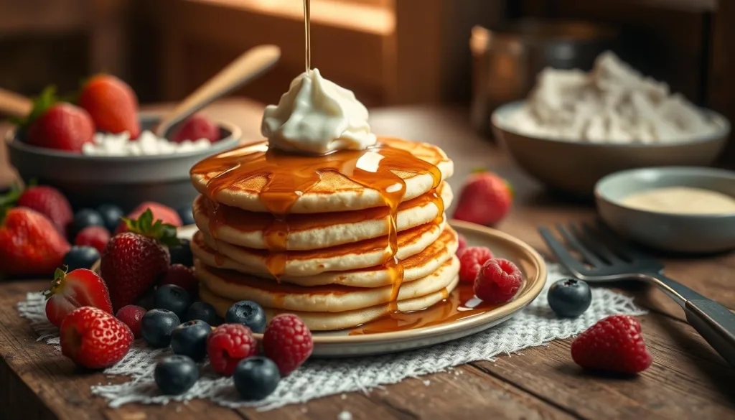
Question: What's the distance from my viewpoint to the gray ceramic bowl at 117,171? A rough figure will do. Tell me briefly.
Answer: About 76 cm.

Question: What's the distance from my viewpoint to the white lace doily at 348,370? A rough figure will do. Tell me briefly.
Answer: About 57 cm.

Question: What's the distance from my viewpoint to the white ceramic plate at 444,327? A rough figure will do. Tell me briefly.
Answer: About 57 cm.

